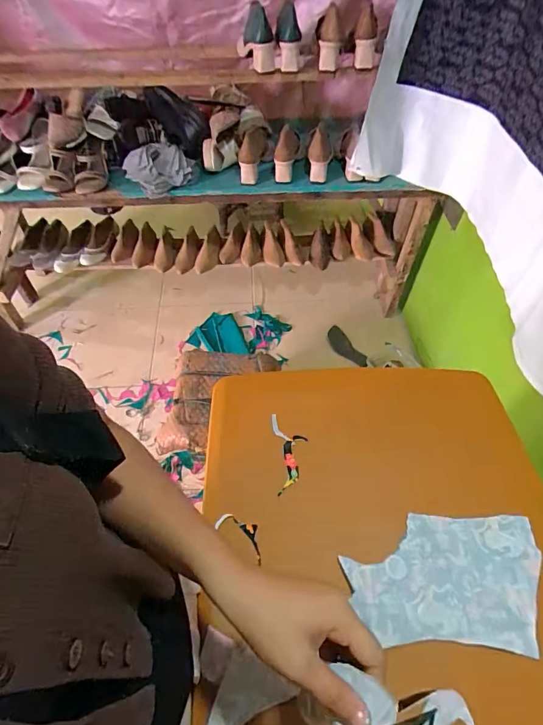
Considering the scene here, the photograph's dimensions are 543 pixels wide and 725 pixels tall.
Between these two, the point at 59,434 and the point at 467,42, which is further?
the point at 467,42

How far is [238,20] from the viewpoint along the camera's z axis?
3.927ft

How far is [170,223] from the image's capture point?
1.97 metres

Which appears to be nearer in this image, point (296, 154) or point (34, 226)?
point (296, 154)

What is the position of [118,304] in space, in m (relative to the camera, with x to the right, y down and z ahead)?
(-0.657, -0.247, 1.736)

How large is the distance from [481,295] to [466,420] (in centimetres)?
71.3

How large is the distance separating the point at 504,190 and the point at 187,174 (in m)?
0.83

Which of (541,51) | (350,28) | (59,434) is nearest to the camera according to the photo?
(59,434)

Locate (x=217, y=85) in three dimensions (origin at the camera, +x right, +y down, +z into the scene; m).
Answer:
(-0.154, -0.782, 1.143)

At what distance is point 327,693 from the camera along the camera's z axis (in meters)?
0.25

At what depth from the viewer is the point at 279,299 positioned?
1640 millimetres

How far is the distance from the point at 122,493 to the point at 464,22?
1.20 meters

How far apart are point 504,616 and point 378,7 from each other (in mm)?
1433

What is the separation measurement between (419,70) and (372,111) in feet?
0.51

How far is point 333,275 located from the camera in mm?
1571

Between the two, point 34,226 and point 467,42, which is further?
point 34,226

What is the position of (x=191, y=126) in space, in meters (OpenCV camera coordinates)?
(-0.236, -0.694, 1.191)

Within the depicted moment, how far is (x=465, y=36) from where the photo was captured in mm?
934

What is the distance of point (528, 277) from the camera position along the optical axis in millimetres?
843

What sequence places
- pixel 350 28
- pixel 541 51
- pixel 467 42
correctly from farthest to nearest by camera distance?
1. pixel 350 28
2. pixel 467 42
3. pixel 541 51

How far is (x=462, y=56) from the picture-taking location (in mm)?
963

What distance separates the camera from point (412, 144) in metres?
1.13

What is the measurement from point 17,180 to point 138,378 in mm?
706
